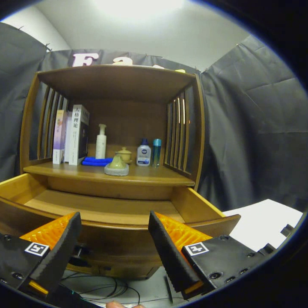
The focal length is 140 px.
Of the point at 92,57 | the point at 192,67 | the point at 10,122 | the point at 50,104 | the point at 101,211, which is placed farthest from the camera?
the point at 192,67

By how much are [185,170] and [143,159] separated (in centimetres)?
20.1

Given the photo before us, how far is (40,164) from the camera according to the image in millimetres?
375

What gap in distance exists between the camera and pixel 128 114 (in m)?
0.680

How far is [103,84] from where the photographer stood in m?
0.457

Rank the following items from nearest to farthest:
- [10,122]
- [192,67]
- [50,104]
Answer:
[50,104] < [10,122] < [192,67]

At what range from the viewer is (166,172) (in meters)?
0.520

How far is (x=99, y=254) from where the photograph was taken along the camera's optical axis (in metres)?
0.136

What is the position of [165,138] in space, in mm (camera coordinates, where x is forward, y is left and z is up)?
(723, -61, 89)

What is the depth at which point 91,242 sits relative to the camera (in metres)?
0.132

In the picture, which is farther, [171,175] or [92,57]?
[92,57]

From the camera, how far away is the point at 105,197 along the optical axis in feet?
1.462

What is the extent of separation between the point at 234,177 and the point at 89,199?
102.1cm

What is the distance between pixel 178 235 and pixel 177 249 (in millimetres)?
19

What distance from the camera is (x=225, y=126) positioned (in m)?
1.047

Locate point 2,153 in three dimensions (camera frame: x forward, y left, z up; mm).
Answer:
(485, 920, 18)

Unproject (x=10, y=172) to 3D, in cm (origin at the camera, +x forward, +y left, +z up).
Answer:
(53.4, 90.1, -13.5)

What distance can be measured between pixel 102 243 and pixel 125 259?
5.2 centimetres

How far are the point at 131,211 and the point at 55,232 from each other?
0.331 m

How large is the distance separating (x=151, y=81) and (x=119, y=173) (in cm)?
38.2

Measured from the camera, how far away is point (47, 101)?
1.365 feet

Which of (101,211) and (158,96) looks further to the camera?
(158,96)

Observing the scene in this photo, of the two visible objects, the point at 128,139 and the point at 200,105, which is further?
the point at 128,139
